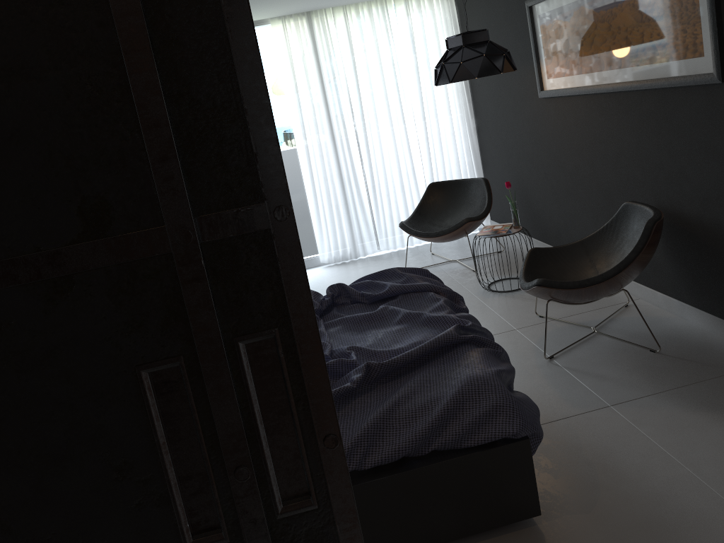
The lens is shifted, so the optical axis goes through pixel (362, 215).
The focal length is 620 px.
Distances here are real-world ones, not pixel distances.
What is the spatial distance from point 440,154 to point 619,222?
111 inches

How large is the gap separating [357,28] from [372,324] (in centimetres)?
393

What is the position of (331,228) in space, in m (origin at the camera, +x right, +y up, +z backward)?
(-0.31, -0.13, -6.35)

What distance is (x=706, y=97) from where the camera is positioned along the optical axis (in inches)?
120

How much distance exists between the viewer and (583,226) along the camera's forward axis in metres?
4.59

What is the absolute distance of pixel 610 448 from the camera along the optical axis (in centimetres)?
255

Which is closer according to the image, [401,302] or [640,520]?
[640,520]

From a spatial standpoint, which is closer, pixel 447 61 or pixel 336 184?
pixel 447 61

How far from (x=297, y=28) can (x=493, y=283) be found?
120 inches

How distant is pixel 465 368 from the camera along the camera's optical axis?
2.33m

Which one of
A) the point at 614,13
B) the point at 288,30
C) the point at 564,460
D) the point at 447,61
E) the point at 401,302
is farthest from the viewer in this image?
the point at 288,30

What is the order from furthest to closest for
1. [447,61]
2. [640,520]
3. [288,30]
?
1. [288,30]
2. [447,61]
3. [640,520]

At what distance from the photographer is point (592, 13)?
12.7ft

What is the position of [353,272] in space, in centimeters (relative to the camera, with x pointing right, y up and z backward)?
(-8, -54, -595)

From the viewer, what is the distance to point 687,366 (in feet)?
10.1

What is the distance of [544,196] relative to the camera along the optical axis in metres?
5.16

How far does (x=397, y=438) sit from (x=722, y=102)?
7.24ft

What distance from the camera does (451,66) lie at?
428 centimetres

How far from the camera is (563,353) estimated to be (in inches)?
136

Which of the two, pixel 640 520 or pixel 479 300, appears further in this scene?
pixel 479 300

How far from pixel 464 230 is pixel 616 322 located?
172cm

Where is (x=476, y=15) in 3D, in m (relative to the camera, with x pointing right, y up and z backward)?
(1.06, 1.84, -5.76)

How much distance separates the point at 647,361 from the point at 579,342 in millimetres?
430
